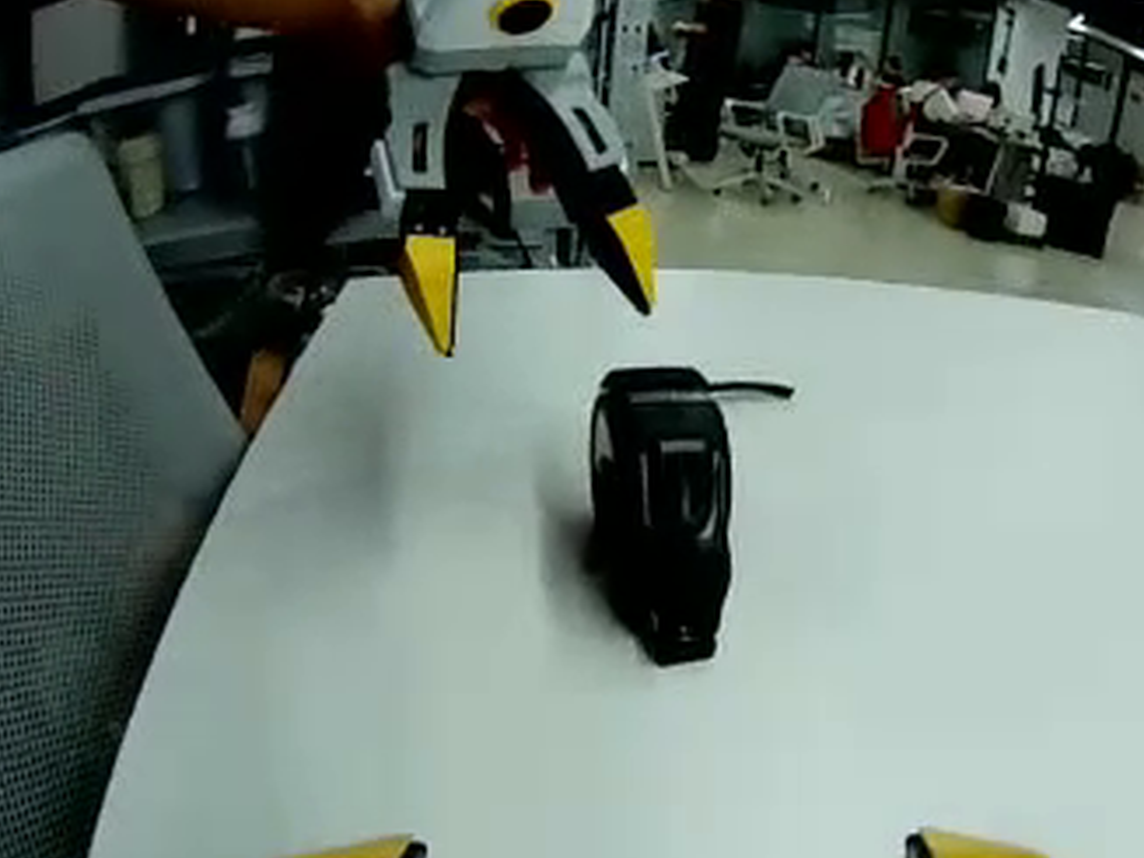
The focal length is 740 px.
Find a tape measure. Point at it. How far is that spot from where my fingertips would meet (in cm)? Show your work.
Where the fingertips would meet: at (694, 833), depth ≈ 12.5 cm
Tape measure: at (666, 502), depth ≈ 26.3 cm
Forward = object depth - fingertip depth = 26.3 - 12.5 = 13.8 cm
Right of the fingertips ≈ -0.6 cm
Down from the fingertips ≈ -5.9 cm
Total distance = √(forward² + right² + down²) = √(13.8² + (-0.6)² + (-5.9)²) = 15.0 cm
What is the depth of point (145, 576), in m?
0.282
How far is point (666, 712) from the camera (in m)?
0.256
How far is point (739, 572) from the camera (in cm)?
32.4
